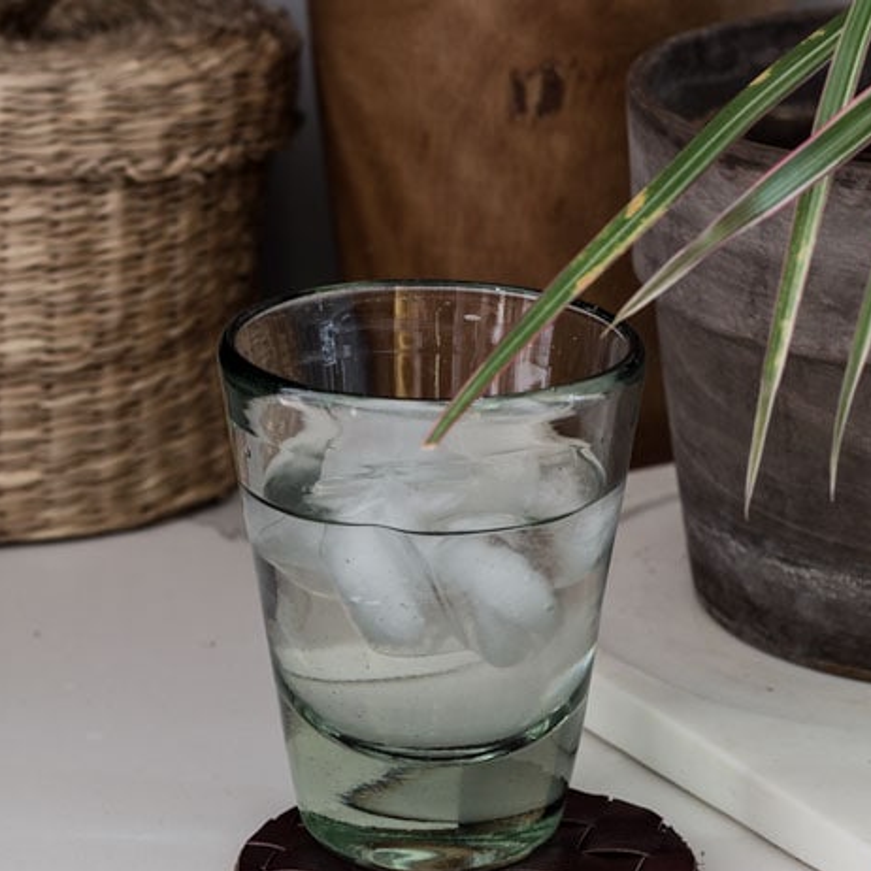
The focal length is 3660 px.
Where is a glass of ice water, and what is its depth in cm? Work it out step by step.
Location: (430, 558)
Edges: (419, 281), (442, 870)
Span in pixels = sqrt((442 - 419)^2 + (870 - 281)^2) = 589 px
Physical span ≈ 12.3 cm
Distance = focal length * physical span / span in pixels = 3660 * 12.3 / 589 = 76.4 cm
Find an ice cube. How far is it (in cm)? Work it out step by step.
Location: (494, 598)
Edges: (443, 540), (538, 647)
Span in pixels = sqrt((538 - 443)^2 + (647 - 540)^2) = 143 px
Physical span ≈ 3.0 cm
Distance = focal length * physical span / span in pixels = 3660 * 3.0 / 143 = 76.8 cm
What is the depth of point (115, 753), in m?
0.878
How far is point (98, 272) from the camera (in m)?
1.001
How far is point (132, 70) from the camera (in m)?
0.975
